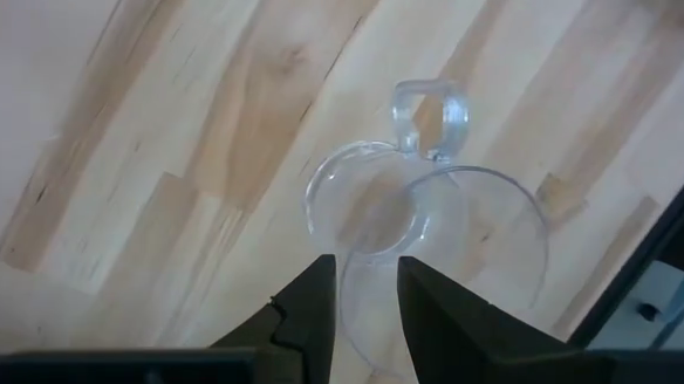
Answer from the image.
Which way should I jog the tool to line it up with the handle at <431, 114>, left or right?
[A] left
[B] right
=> [B] right
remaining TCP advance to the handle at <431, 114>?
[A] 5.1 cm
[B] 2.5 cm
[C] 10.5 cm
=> [C] 10.5 cm
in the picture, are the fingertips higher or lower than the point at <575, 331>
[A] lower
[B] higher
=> [B] higher
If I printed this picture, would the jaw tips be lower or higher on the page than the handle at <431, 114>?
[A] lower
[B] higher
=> [A] lower
